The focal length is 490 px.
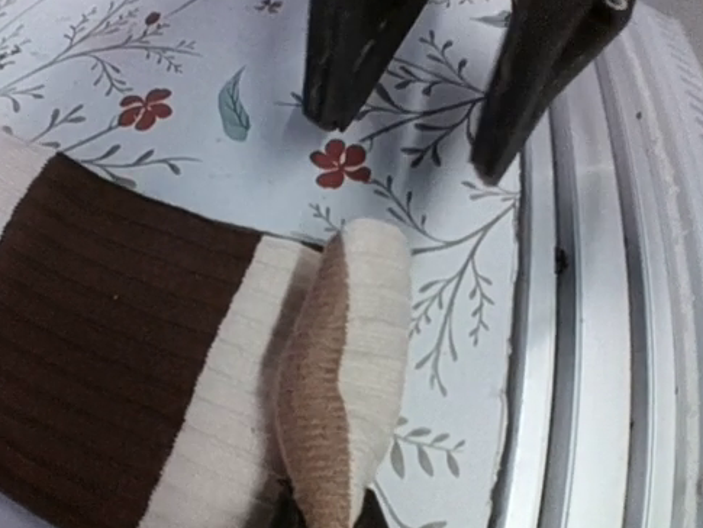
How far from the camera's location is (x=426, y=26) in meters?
0.182

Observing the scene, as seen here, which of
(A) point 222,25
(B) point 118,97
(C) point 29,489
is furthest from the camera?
(A) point 222,25

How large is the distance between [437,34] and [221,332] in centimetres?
14.6

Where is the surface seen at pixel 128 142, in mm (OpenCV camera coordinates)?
(-65, -35, 131)

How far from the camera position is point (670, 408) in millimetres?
127

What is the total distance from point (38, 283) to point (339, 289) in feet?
0.231

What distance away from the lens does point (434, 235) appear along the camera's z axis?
137 mm

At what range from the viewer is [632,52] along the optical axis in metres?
0.212

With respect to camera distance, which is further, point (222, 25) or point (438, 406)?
point (222, 25)

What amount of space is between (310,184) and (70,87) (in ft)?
0.286

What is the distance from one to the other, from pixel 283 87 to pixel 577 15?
0.096m

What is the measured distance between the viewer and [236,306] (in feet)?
0.352

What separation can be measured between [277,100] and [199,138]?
0.028 m

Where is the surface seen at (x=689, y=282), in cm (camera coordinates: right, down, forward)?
(12.2, 0.7, 15.0)

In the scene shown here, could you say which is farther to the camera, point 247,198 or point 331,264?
point 247,198

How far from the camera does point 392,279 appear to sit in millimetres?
105

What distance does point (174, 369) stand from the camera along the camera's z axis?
9.8cm

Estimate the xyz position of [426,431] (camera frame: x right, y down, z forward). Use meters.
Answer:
(0.018, 0.040, 0.112)

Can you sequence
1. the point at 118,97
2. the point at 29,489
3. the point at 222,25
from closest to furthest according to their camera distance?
the point at 29,489 < the point at 118,97 < the point at 222,25

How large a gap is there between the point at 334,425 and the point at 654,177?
0.535ft

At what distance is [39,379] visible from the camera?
9.1 centimetres

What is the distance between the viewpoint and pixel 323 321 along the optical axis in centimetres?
9.6
